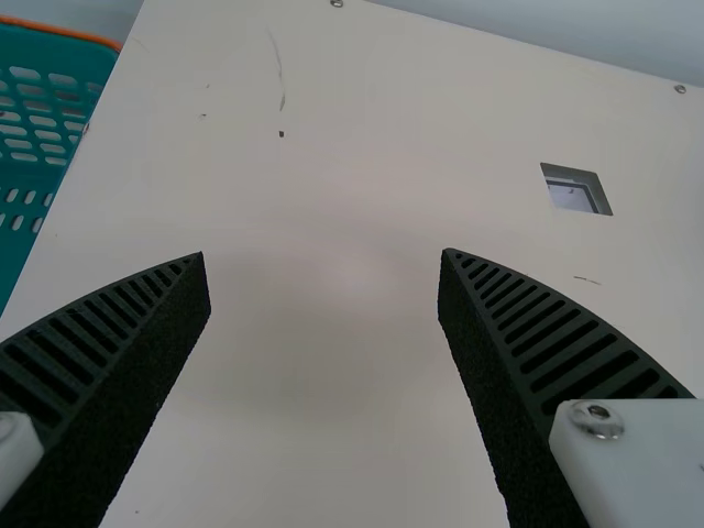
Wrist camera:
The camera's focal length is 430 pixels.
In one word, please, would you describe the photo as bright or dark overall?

Bright

what is distance of point 645,47 to the camera
Use m.

0.551 m.

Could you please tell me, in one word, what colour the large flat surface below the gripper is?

White

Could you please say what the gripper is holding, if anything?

The gripper isn't holding anything.

